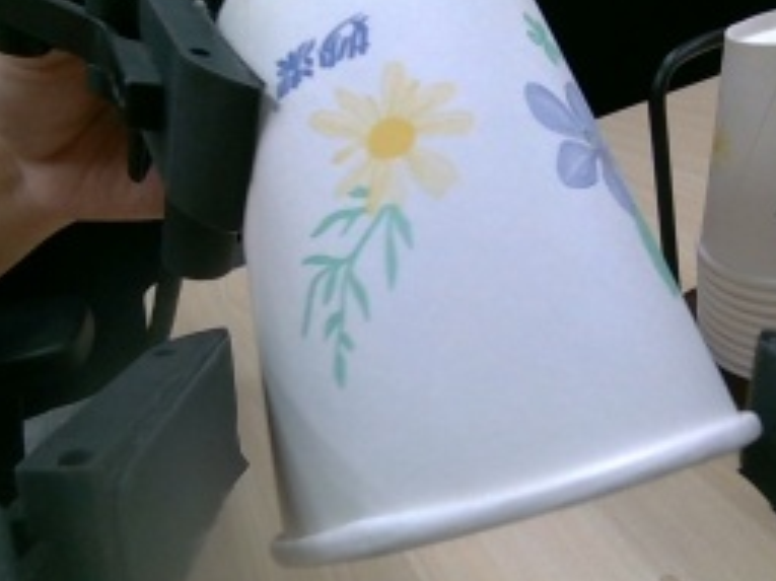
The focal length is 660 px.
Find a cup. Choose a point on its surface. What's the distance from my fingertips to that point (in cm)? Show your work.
Where the fingertips would meet: pixel (482, 372), depth ≈ 11.2 cm
Cup: pixel (491, 375), depth ≈ 7.5 cm
Forward = object depth - fingertip depth = 7.5 - 11.2 = -3.7 cm
Right of the fingertips ≈ -0.2 cm
Down from the fingertips ≈ -0.2 cm
Total distance = sqrt(forward^2 + right^2 + down^2) = sqrt((-3.7)^2 + (-0.2)^2 + (-0.2)^2) = 3.7 cm
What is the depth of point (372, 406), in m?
0.08
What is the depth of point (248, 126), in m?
0.09
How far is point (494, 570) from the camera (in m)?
0.22
